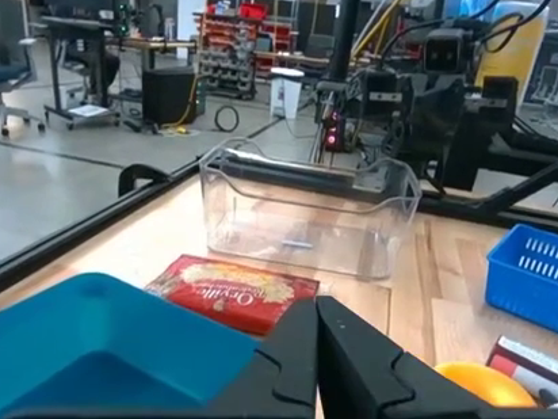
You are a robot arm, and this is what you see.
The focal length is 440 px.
Operator: What is the fingertip distance to the red food packet at pixel (x=243, y=294)? Measure in mm. Digits only.
Robot: 309
